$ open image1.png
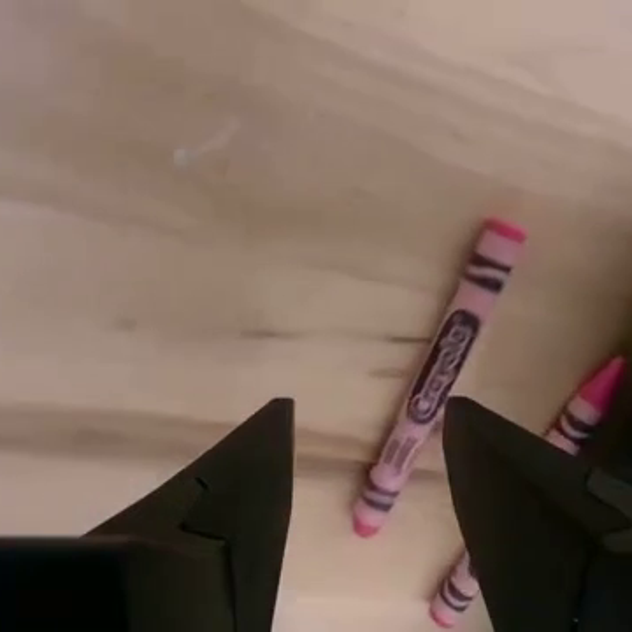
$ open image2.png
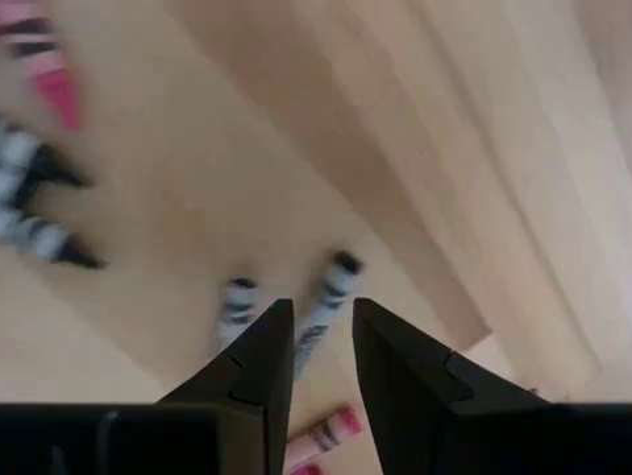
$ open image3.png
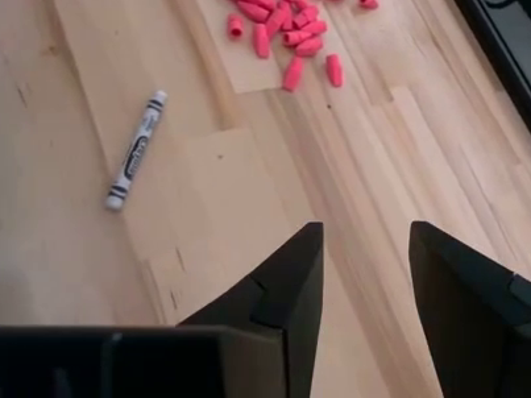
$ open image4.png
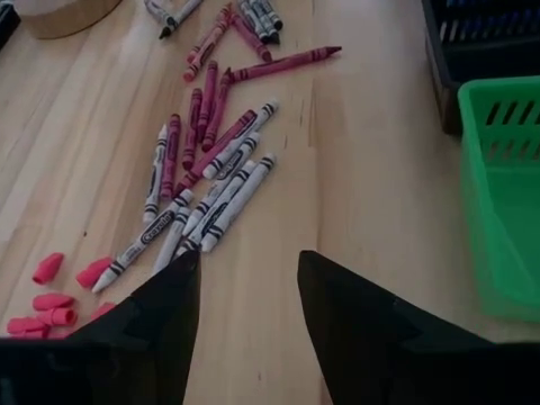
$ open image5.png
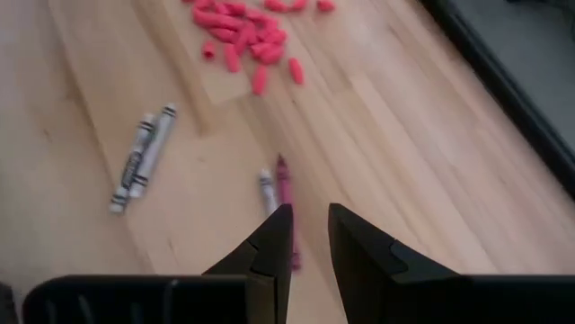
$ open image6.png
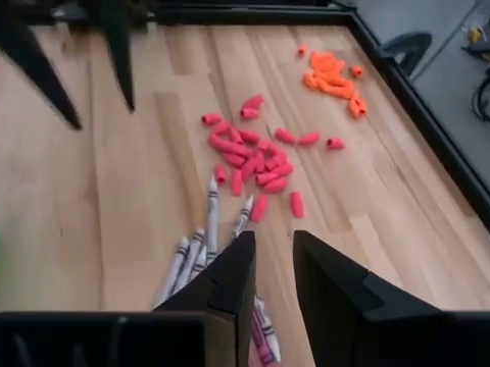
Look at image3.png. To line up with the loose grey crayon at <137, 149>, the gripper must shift left.
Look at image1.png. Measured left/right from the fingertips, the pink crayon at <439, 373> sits 0.016 metres right.
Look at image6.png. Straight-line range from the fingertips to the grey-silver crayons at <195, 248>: 0.182 metres.
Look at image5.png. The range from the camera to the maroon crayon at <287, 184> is 0.239 metres.
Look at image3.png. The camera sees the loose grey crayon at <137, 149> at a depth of 0.250 metres.
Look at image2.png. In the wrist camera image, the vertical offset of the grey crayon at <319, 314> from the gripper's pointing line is 0.011 metres down.
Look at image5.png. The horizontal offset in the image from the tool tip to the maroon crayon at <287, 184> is 0.010 metres left.
